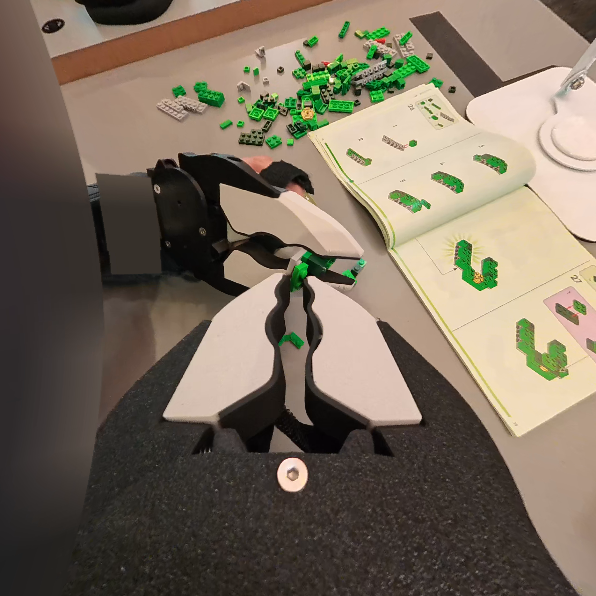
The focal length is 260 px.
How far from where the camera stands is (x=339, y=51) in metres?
0.378

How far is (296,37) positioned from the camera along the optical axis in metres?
0.392

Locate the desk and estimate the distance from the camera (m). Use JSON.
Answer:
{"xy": [122, 130], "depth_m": 0.352}

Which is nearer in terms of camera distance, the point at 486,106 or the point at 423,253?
the point at 423,253

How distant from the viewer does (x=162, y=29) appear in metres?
0.374

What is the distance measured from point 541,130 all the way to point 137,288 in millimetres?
502

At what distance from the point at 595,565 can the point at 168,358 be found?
0.336 meters

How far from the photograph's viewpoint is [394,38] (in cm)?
37.6

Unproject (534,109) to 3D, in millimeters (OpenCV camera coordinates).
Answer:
(293, -233, 321)

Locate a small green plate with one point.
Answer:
(298, 279)

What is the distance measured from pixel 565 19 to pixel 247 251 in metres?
2.323

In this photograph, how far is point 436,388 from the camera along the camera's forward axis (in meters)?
0.071

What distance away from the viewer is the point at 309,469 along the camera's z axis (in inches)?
1.99

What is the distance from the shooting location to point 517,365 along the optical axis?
23.6 cm

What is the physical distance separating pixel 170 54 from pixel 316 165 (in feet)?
1.031

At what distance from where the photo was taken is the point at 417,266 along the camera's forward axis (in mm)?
269

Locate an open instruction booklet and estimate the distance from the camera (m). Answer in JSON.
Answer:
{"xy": [469, 239], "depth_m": 0.275}

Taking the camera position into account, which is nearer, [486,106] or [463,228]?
[463,228]

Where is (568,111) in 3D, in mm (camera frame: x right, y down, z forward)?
(328, -226, 314)

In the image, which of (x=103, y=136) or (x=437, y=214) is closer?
(x=437, y=214)
